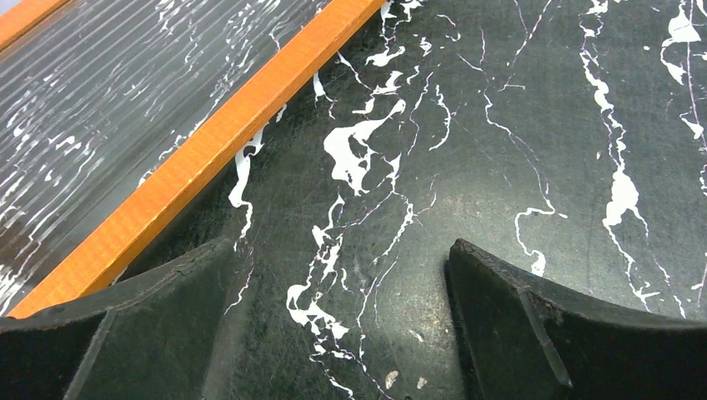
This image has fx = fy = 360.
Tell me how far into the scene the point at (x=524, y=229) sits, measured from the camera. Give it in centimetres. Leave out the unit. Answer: 15.8
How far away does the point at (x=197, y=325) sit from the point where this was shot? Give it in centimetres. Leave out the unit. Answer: 11.3
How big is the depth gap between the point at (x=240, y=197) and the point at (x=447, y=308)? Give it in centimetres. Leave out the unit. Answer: 3.1
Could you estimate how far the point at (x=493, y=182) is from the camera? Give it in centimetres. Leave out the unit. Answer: 16.8
